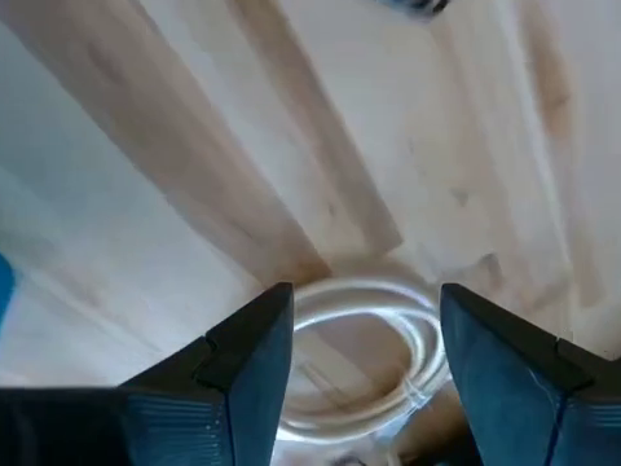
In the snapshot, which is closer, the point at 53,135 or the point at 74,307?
the point at 53,135

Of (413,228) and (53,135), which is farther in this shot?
(413,228)

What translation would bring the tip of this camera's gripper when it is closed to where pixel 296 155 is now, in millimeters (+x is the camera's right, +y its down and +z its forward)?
(-24, -56, 90)

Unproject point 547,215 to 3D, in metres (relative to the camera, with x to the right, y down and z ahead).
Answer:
(0.140, -0.010, 0.237)

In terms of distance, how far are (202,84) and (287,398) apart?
0.673 ft

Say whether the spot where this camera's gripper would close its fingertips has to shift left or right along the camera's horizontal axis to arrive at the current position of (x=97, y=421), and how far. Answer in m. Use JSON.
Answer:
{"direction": "left", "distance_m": 0.035}

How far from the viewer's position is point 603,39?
189mm

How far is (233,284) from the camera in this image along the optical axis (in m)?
0.23

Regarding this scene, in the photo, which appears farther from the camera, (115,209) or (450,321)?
(115,209)

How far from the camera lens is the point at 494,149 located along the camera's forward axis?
211mm

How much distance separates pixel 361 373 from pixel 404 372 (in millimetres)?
32

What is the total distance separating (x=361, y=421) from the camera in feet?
0.98

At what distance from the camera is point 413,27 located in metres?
0.18

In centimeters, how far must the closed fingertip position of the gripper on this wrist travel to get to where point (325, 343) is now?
16.3

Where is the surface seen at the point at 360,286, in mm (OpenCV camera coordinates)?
(29, 31, 237)

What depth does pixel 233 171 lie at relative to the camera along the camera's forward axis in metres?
0.20

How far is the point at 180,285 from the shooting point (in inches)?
8.92

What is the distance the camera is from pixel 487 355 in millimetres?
80

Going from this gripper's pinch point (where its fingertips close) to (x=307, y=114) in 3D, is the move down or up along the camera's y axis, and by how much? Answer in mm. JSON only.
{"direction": "up", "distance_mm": 74}

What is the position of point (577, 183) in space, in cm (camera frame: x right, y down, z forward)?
(15.3, -2.8, 22.9)

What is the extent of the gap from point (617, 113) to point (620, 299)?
148 millimetres

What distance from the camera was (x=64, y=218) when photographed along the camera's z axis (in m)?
0.20

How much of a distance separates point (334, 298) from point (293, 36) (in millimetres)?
134

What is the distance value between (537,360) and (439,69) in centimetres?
15.6

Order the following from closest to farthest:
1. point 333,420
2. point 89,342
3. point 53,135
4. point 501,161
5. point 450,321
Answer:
point 450,321
point 53,135
point 501,161
point 89,342
point 333,420

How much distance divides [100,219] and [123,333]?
7.2 cm

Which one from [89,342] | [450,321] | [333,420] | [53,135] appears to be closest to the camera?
[450,321]
